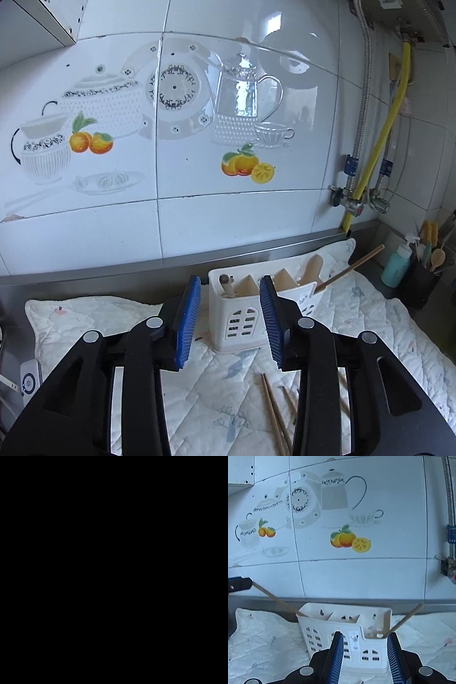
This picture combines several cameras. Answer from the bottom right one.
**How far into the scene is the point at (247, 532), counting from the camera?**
20.2 in, roughly.

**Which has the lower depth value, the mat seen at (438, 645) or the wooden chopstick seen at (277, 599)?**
The mat, it seems.

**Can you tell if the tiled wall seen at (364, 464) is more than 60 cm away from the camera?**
No.

